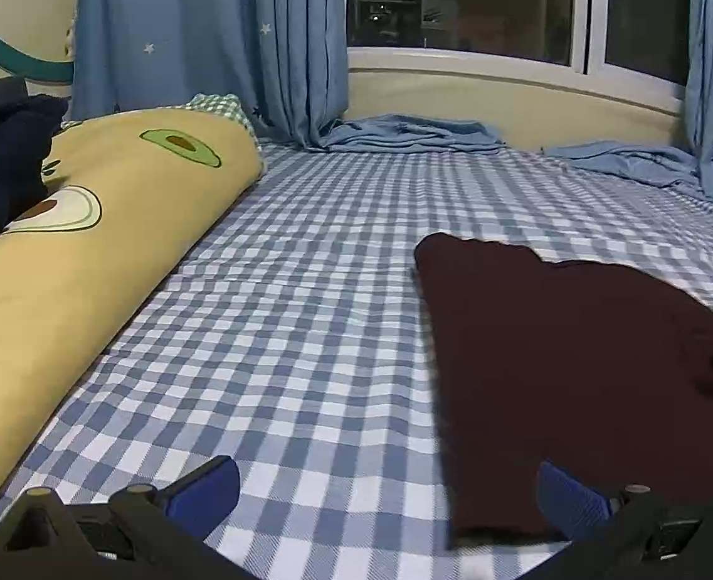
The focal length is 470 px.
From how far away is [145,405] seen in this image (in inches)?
12.16

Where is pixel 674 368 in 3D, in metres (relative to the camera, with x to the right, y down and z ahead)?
(0.243, 0.054, 0.291)

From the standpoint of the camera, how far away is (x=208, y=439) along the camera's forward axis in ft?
0.91

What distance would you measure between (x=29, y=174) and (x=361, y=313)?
0.37 meters

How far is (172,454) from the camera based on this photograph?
0.866 ft

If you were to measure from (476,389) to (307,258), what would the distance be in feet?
1.06

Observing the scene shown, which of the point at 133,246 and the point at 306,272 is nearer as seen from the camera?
the point at 133,246

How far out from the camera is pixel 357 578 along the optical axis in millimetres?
187

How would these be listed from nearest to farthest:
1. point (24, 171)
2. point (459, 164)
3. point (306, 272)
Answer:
point (24, 171) < point (306, 272) < point (459, 164)

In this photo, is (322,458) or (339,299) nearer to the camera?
(322,458)

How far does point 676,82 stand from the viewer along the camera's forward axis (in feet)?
4.10

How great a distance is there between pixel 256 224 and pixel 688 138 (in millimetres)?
1346

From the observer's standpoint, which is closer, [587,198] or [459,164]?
[587,198]

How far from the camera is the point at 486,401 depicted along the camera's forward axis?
26.6cm

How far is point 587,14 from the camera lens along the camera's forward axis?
4.086ft

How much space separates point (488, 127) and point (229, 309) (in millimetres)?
1181

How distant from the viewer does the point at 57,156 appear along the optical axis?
574 millimetres

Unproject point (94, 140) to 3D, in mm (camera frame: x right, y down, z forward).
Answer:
(-397, -236, 597)

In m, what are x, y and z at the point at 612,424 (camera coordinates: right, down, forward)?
(0.157, 0.079, 0.245)

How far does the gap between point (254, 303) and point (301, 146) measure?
0.94m

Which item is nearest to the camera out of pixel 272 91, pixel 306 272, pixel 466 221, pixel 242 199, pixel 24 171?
pixel 24 171

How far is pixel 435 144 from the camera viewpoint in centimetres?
126.6

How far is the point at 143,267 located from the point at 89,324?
0.11m
